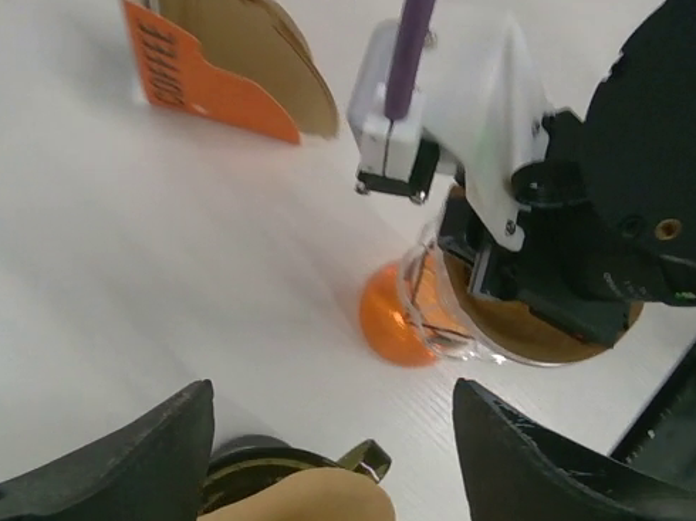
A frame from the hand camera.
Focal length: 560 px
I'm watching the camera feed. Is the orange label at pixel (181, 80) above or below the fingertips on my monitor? above
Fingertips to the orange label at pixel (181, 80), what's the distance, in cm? 33.1
